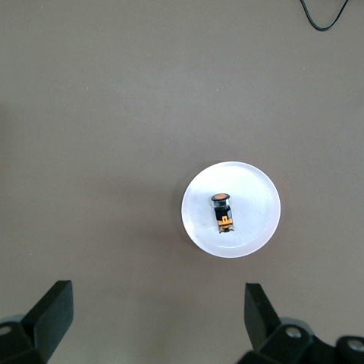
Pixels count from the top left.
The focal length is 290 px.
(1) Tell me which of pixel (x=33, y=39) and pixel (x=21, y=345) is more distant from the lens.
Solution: pixel (x=33, y=39)
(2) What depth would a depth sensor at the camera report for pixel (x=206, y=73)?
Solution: about 53.7 cm
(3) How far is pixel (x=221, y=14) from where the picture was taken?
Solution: about 52.3 cm
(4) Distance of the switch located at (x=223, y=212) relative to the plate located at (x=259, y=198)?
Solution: about 8.2 cm
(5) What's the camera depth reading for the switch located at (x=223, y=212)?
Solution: about 53.3 cm
